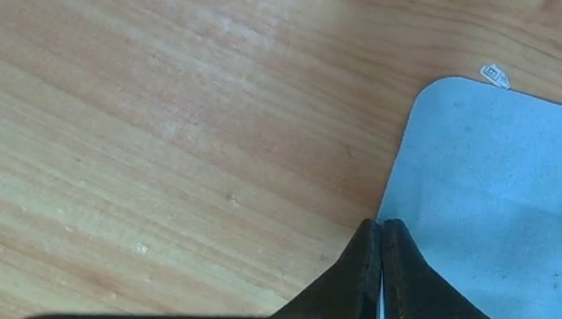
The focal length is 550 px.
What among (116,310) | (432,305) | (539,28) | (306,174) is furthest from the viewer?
(116,310)

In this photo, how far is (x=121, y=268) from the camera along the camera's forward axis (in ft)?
0.54

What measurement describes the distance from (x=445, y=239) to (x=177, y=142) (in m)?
0.08

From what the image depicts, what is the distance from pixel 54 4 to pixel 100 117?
28 mm

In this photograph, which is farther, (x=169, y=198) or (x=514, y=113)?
(x=169, y=198)

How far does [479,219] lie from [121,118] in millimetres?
98

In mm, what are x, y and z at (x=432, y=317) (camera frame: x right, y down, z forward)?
(22, 23, 78)

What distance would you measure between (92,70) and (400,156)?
7.9 centimetres

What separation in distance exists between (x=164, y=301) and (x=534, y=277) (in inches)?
4.26

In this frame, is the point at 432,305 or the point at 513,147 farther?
the point at 513,147

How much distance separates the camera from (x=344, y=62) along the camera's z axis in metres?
0.13

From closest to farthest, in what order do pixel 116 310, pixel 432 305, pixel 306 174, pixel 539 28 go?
pixel 432 305
pixel 539 28
pixel 306 174
pixel 116 310

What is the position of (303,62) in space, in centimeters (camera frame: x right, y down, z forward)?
(0.6, -2.4, 13.5)

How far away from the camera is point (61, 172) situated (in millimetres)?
154

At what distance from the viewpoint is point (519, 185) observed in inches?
5.49

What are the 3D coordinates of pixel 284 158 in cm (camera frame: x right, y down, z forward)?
(0.2, 0.0, 14.5)

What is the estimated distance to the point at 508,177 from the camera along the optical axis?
0.456ft

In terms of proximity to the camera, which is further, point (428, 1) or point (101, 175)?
point (101, 175)

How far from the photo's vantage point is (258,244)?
0.16 metres

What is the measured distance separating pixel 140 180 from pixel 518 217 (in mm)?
103

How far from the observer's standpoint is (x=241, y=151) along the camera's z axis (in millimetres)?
146

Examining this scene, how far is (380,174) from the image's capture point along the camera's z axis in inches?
5.65

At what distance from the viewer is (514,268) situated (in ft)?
0.49
